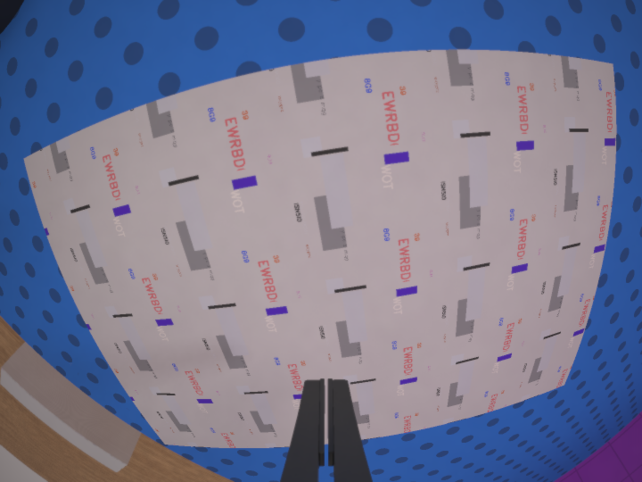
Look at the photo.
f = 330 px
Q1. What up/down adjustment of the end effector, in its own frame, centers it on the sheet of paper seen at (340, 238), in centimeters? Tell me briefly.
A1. Should be 4.6 cm up.

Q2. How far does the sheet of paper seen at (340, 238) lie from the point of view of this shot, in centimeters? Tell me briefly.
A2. About 13.1 cm.

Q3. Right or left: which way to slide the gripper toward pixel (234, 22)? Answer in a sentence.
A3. The answer is left.

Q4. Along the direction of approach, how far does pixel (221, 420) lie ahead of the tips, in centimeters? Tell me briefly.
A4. Approx. 3.5 cm.

